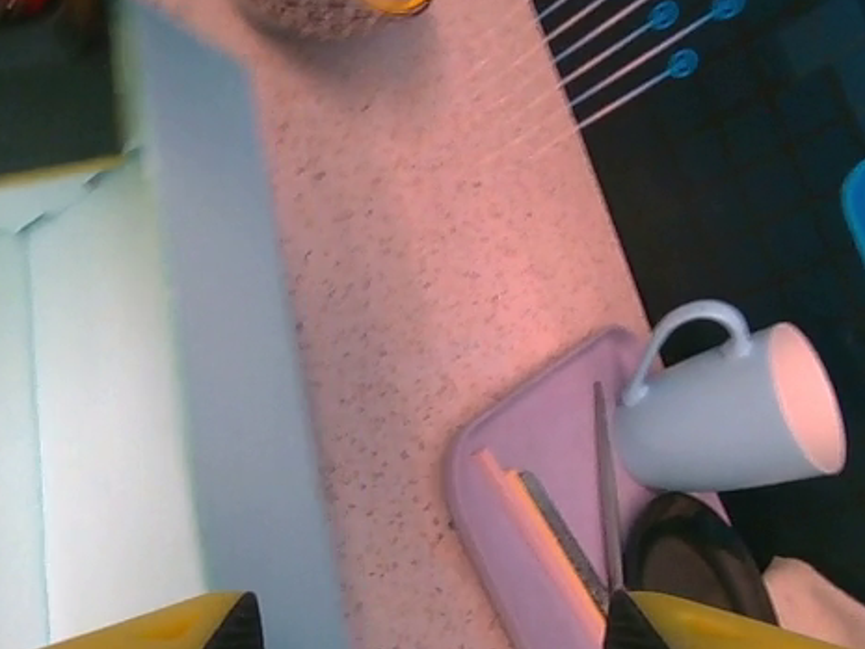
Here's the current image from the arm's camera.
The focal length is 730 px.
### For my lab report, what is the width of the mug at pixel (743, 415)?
around 4.6 in

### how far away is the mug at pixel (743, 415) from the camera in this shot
around 14.6 in

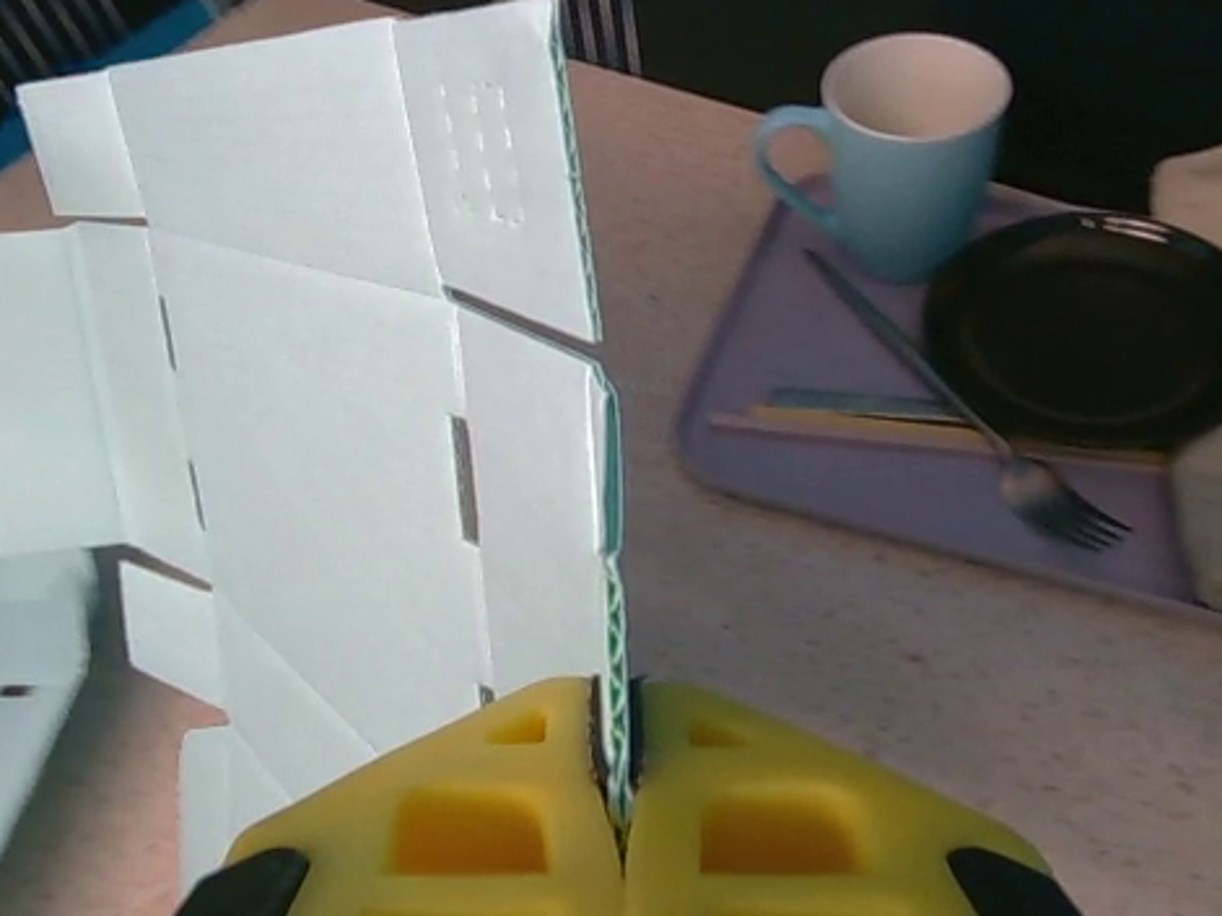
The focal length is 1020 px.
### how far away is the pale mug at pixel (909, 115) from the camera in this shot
around 19.7 in

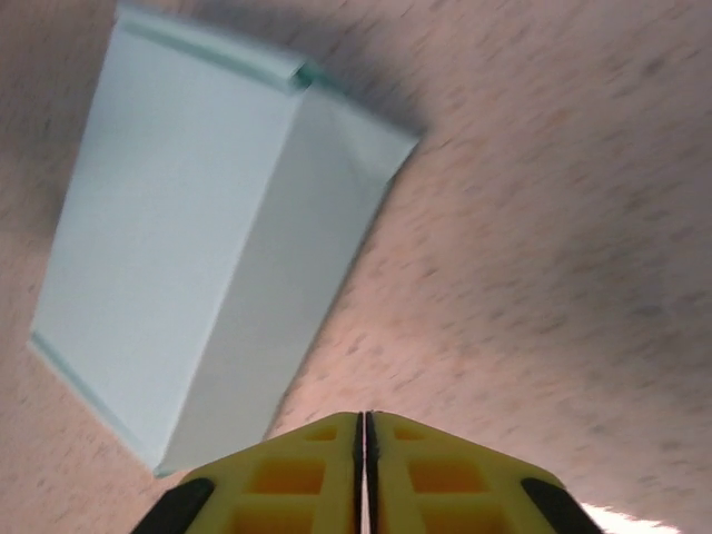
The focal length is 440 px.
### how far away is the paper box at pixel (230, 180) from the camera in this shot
around 5.5 in

